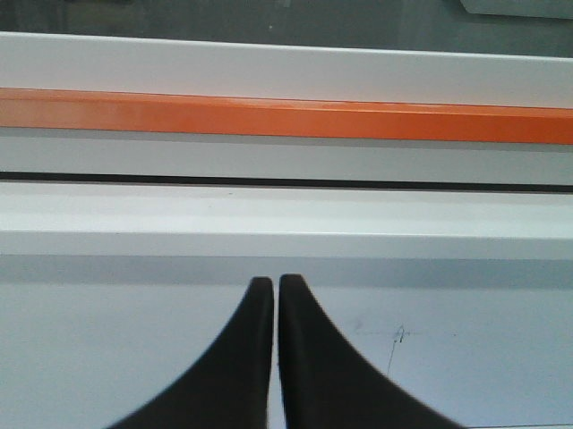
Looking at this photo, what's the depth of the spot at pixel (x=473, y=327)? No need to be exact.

approximately 35 centimeters

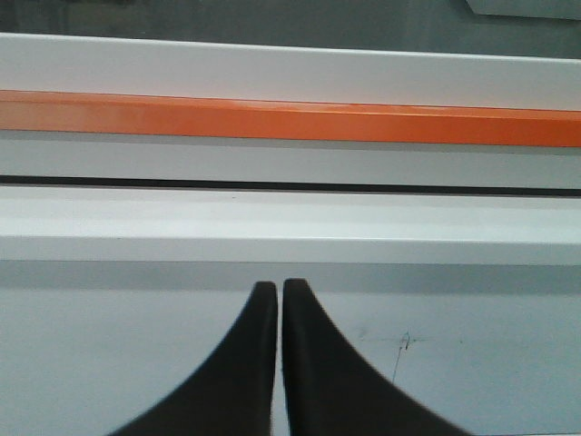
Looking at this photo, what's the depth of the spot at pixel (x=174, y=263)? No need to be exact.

approximately 30 centimeters

